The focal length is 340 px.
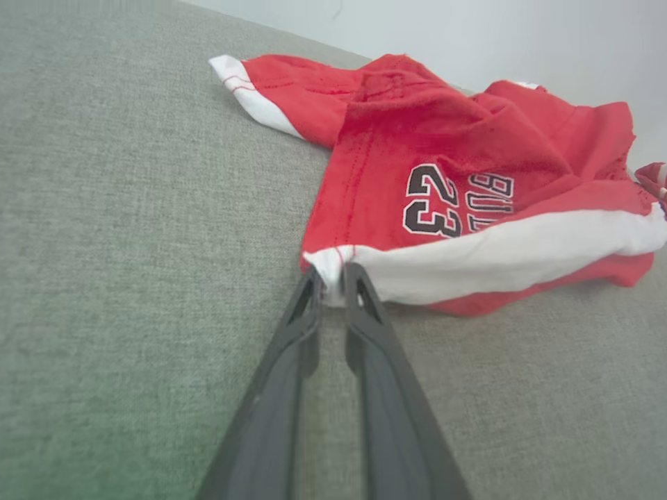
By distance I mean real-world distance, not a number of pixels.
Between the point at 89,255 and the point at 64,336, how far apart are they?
0.028 meters

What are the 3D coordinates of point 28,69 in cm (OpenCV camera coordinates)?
(-14.2, -8.4, 14.9)

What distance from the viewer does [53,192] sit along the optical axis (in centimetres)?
11.6

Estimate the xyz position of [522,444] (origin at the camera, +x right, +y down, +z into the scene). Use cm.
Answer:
(7.7, 8.0, 13.2)

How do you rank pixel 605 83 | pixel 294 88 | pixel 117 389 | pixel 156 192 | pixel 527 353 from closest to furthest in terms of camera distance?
pixel 117 389
pixel 156 192
pixel 527 353
pixel 294 88
pixel 605 83

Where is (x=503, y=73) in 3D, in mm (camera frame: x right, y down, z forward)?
(316, -330, 633)

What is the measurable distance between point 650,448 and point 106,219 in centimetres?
27.0

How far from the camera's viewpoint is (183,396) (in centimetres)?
9.7

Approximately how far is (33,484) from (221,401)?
4.9 cm

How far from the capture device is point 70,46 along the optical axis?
0.562 feet

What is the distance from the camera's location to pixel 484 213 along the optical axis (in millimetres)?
175

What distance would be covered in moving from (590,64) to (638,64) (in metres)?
0.118

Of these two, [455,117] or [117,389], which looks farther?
[455,117]

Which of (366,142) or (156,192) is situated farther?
(366,142)

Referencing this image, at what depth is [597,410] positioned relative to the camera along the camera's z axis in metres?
0.158

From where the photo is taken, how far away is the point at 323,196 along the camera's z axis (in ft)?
0.528

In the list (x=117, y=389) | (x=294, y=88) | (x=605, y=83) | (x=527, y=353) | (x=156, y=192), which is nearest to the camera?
(x=117, y=389)

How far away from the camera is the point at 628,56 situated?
0.648 metres

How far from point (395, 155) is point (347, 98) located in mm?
56

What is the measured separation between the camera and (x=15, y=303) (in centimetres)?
9.3

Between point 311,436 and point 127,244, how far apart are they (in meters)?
0.091

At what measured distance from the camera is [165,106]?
0.165 meters

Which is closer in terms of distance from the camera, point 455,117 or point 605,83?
point 455,117
